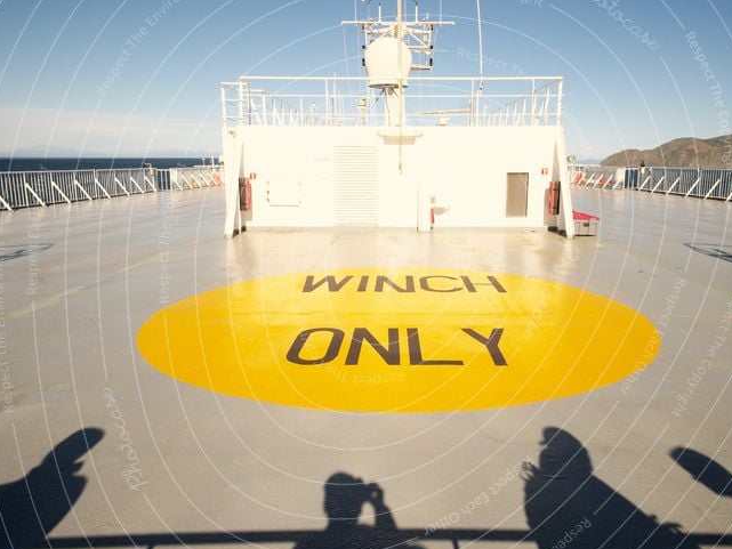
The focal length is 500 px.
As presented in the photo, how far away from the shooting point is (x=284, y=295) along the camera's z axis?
9.79m

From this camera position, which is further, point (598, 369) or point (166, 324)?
point (166, 324)

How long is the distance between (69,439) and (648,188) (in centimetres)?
4431

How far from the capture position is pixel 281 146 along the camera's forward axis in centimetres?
1900

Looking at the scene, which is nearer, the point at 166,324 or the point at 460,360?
the point at 460,360

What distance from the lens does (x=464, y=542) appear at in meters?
3.25

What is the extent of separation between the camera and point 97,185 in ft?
107

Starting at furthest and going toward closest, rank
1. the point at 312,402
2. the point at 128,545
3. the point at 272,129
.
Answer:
the point at 272,129 > the point at 312,402 > the point at 128,545

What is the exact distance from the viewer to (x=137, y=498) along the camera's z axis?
3807 mm

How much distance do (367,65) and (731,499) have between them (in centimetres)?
2300

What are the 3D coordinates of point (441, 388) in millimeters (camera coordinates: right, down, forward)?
(864, 1306, 5647)

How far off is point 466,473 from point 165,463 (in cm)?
252

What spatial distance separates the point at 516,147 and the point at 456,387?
1501 cm

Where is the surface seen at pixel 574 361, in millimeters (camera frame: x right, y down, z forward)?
(2733, 1134, 6365)

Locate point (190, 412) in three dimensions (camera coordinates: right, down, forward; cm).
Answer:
(-180, 142, 522)

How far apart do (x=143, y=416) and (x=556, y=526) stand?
4.01 metres

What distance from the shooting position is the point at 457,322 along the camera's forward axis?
314 inches

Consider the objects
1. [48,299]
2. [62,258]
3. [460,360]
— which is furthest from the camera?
[62,258]

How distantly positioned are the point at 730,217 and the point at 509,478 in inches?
927

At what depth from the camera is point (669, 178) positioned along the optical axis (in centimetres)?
3827

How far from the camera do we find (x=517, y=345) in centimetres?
696

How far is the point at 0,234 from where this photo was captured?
57.5 ft

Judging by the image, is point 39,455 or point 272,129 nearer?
point 39,455
